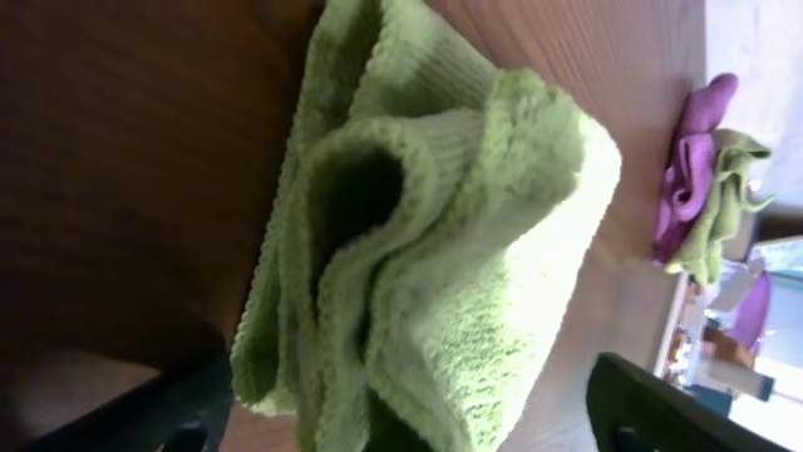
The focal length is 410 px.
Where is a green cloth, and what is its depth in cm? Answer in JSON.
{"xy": [698, 258], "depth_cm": 51.9}
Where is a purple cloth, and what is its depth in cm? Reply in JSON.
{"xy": [690, 171], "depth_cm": 48.8}
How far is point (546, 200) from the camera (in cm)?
7.6
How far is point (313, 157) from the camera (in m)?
0.061
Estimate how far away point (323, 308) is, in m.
0.067
